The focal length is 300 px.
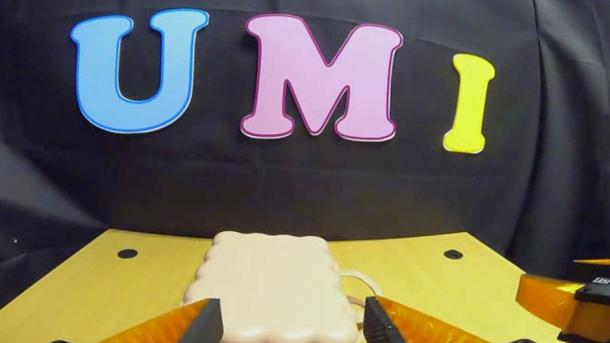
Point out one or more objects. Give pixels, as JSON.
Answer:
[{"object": "closed pink suitcase", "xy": [275, 313]}]

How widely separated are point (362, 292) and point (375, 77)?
0.550m

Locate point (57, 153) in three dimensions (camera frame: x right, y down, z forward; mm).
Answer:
(-651, -52, 581)

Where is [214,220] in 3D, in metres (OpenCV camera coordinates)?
(-0.231, 0.144, 0.723)

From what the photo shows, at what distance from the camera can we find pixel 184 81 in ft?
1.843

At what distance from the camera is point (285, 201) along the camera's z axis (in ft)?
2.382

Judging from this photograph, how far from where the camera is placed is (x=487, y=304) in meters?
0.495

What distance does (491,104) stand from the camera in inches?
28.10

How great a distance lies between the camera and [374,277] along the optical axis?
62.8cm

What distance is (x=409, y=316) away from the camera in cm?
11.6

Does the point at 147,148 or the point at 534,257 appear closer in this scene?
the point at 147,148

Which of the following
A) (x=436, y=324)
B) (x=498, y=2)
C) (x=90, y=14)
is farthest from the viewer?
(x=498, y=2)

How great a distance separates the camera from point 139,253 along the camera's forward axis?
645 mm

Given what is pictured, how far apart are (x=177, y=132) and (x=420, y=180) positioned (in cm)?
62.4

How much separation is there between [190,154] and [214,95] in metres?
0.164

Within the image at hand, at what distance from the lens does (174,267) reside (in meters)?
0.618

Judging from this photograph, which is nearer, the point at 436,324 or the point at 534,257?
the point at 436,324

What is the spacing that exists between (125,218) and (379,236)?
703 mm
